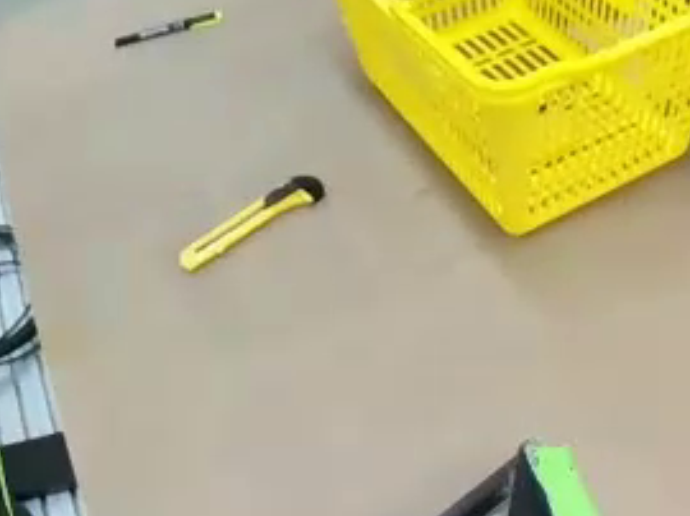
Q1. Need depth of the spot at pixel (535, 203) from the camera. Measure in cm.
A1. 71.8 cm

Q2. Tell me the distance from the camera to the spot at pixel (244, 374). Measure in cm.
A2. 71.1 cm

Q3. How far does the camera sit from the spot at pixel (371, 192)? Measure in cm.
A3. 82.0 cm

